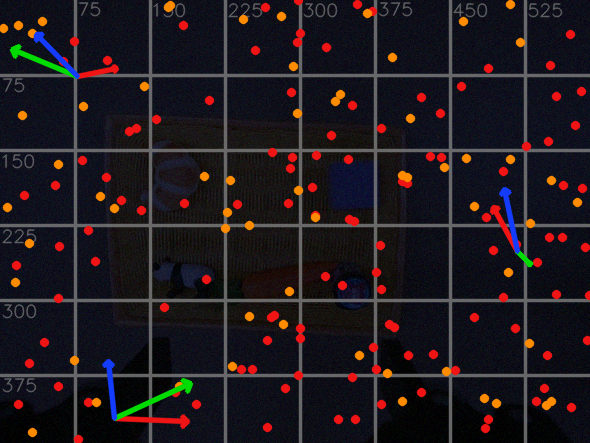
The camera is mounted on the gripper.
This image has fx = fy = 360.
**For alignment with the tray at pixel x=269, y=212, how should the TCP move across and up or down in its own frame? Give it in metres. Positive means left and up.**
(0.034, 0.049)

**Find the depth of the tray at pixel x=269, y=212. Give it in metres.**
0.532

